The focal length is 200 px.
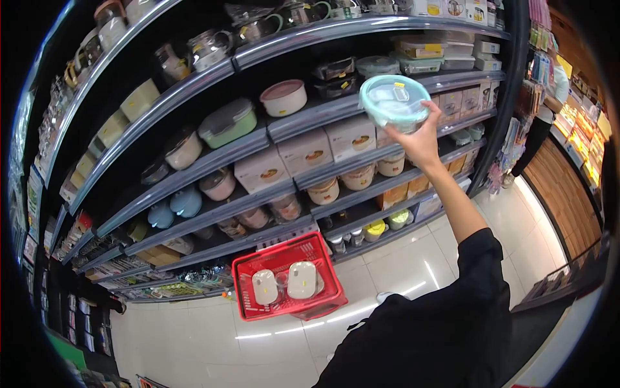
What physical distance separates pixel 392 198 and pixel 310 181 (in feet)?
1.847

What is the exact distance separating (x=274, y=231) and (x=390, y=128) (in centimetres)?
77.1

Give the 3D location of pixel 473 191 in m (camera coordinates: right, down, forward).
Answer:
(1.349, 0.049, 1.284)

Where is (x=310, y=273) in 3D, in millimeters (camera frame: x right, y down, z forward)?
(-18, 412, 875)

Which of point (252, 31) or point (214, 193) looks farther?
point (214, 193)

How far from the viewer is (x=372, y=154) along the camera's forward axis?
0.758m

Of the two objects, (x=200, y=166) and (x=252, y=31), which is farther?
(x=200, y=166)

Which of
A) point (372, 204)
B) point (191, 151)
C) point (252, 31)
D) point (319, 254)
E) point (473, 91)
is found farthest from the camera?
point (372, 204)

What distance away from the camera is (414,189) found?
107.3cm

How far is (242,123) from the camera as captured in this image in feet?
1.771

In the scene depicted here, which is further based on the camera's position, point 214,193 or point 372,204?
point 372,204

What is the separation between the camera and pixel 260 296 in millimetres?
891

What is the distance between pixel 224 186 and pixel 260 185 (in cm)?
15.9

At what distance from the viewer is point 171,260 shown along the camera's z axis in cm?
100.7

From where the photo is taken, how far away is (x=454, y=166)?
1039 mm

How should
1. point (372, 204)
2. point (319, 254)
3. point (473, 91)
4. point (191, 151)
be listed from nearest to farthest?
1. point (191, 151)
2. point (473, 91)
3. point (319, 254)
4. point (372, 204)

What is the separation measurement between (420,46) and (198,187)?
3.278 feet

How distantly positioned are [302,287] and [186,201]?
0.644 m

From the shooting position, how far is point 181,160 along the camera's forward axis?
52.7 centimetres

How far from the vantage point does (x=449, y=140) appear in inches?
36.17

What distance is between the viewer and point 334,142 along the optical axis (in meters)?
0.674

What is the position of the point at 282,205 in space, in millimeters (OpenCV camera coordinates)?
(-140, 85, 867)

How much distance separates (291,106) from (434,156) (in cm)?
41.1
